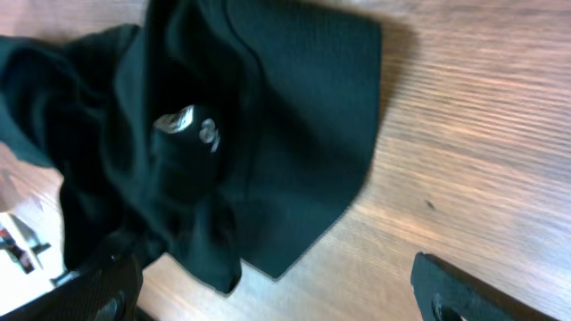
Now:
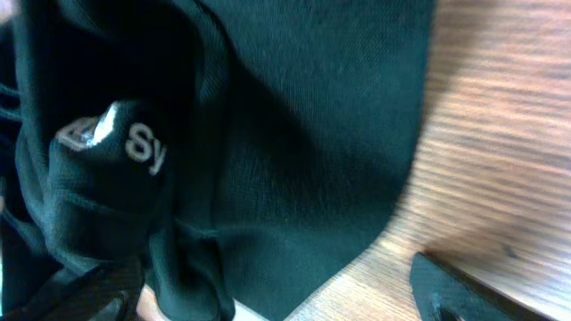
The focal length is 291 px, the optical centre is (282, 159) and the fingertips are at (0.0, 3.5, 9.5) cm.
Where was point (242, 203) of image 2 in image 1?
[268, 176]
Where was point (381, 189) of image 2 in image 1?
[356, 167]
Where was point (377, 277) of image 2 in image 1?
[352, 232]
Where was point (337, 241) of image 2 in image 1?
[326, 204]
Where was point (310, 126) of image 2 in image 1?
[312, 125]
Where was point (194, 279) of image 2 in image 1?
[220, 238]
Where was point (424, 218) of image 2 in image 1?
[380, 186]
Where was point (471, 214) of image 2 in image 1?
[407, 182]
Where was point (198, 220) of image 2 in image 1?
[235, 189]
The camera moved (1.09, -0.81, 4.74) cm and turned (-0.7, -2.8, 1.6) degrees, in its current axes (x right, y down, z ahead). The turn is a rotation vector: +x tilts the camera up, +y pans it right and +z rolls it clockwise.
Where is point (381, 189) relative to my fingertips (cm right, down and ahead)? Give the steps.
In image 1: (356, 167)
Lens distortion: small
Without the rotation = (356, 167) rotated by (0.7, 2.8, -1.6) degrees = (371, 161)
Shift in y = 161 - 189 = -28 px
Pixels from centre = 161 - 159 = 2 px
Depth = (focal length · move down - pixels from centre · move ahead) / shift = (291 · (-0.81) - 2 · 4.74) / (-28) = (-235.71 - 9.48) / (-28) = -245.19 / (-28) = 8.8 cm
Right of the camera = (x - centre x) · depth / focal length = (381 - 282) · 8.8 / 291 = 3.0 cm
Down from the camera = (y - centre y) · depth / focal length = (189 - 159) · 8.8 / 291 = 0.9 cm
Offset = (right, down, depth) - fingertips = (3.0, 0.9, 8.8) - (0.0, 3.5, 9.5) = (3.0, -2.6, -0.7) cm
Between the fingers? no
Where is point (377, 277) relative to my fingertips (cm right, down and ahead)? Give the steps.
In image 1: (352, 232)
Lens distortion: small
Without the rotation = (352, 232) rotated by (0.7, 2.8, -1.6) degrees = (369, 227)
Shift in y = 227 - 277 = -50 px
Pixels from centre = 227 - 159 = 68 px
Depth = (focal length · move down - pixels from centre · move ahead) / shift = (291 · (-0.81) - 68 · 4.74) / (-50) = (-235.71 - 322.32) / (-50) = -558.03 / (-50) = 11.2 cm
Right of the camera = (x - centre x) · depth / focal length = (377 - 282) · 11.2 / 291 = 3.7 cm
Down from the camera = (y - centre y) · depth / focal length = (277 - 159) · 11.2 / 291 = 4.5 cm
Offset = (right, down, depth) - fingertips = (3.7, 4.5, 11.2) - (0.0, 3.5, 9.5) = (3.7, 1.0, 1.7) cm
Between the fingers? maybe
